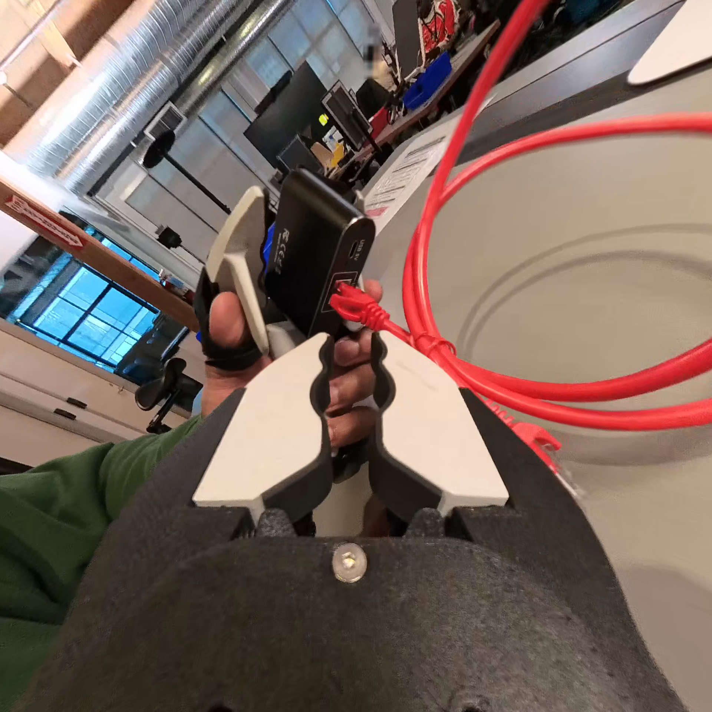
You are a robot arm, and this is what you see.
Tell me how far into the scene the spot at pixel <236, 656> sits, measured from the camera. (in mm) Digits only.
40
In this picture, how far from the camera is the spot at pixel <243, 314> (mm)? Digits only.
158
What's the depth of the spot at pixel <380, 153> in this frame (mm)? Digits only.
1889
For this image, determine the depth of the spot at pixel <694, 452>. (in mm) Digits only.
101
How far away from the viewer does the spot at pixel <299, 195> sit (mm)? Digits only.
141
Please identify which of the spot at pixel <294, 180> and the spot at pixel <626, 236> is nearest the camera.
spot at pixel <294, 180>
